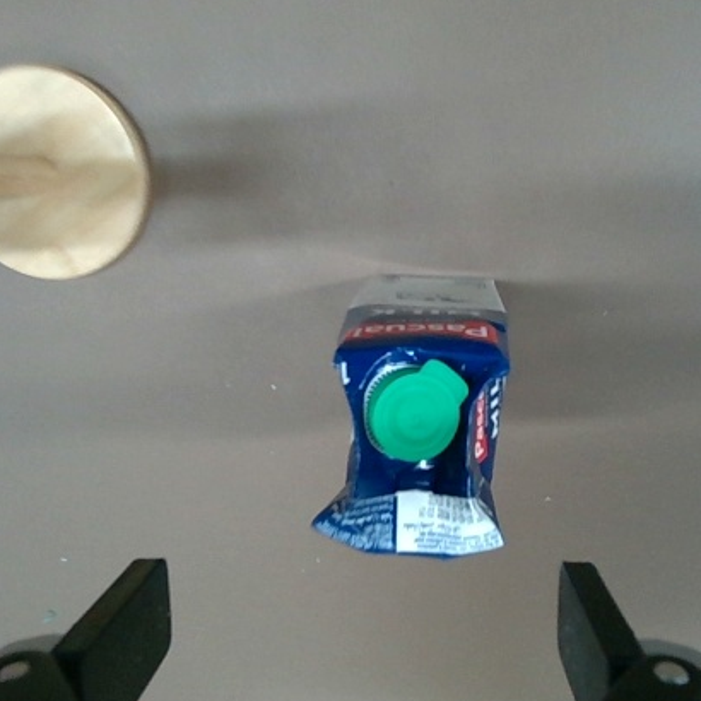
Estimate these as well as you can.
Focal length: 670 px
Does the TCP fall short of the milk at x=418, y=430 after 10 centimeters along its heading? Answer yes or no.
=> no
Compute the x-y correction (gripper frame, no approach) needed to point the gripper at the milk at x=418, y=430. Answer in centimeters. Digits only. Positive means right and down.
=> [+1.4, -3.1]
